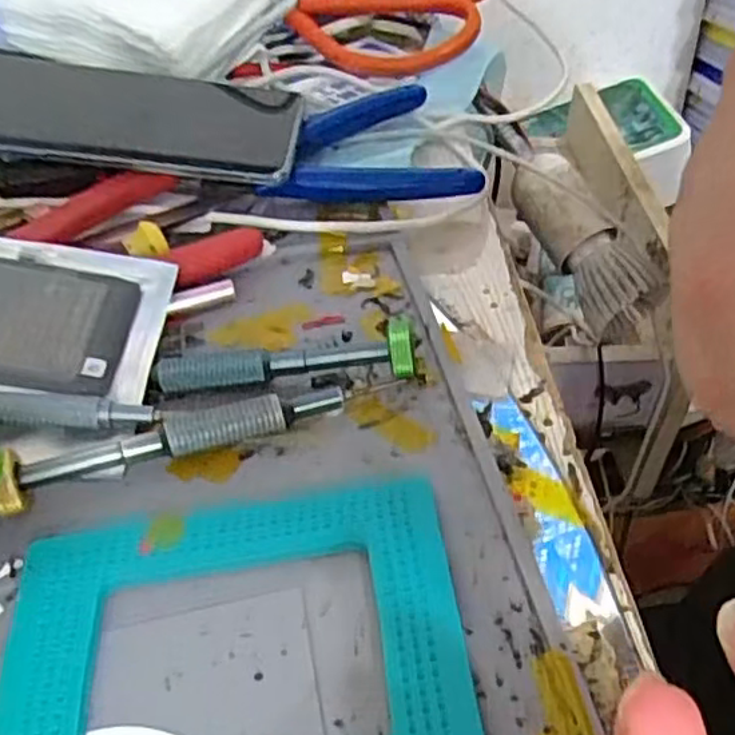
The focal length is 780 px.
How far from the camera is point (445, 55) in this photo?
42.1 cm

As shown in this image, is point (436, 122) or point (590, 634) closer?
point (590, 634)

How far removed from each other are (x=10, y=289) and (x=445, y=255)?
156mm

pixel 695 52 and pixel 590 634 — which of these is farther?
pixel 695 52

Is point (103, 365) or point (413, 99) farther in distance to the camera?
point (413, 99)

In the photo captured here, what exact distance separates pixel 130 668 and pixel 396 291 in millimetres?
159

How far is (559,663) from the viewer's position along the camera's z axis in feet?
0.59

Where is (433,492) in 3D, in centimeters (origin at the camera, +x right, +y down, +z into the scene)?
(2.0, 3.7, 22.2)

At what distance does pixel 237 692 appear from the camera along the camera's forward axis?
0.615ft

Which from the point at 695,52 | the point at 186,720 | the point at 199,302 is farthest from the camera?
the point at 695,52

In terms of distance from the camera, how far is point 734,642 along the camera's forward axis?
0.349ft

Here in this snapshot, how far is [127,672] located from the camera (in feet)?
0.64

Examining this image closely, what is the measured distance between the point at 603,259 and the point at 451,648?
0.26 meters

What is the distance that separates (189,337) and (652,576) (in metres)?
0.87

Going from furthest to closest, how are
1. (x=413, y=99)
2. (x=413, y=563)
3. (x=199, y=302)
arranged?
(x=413, y=99)
(x=199, y=302)
(x=413, y=563)

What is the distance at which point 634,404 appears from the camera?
0.52 m

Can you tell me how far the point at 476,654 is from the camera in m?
0.19

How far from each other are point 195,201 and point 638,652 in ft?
0.82

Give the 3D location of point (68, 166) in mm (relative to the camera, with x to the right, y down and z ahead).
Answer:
(-111, -74, 330)

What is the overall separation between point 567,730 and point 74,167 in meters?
0.27

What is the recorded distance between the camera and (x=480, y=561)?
20.7cm

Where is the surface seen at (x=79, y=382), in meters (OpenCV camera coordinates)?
(-0.087, 0.007, 0.260)

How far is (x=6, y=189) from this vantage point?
1.074 ft
